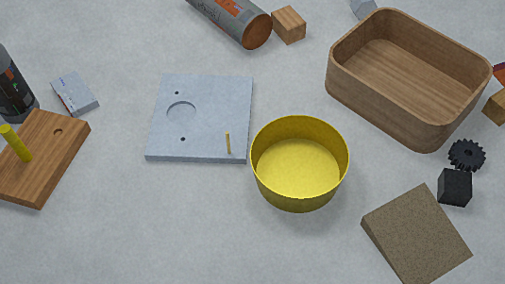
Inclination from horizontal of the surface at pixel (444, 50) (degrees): 90°
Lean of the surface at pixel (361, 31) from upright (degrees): 1°
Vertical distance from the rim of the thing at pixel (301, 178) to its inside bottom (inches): 1.5 inches
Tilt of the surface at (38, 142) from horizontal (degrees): 0°
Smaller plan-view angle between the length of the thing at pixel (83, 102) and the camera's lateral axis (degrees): 54°
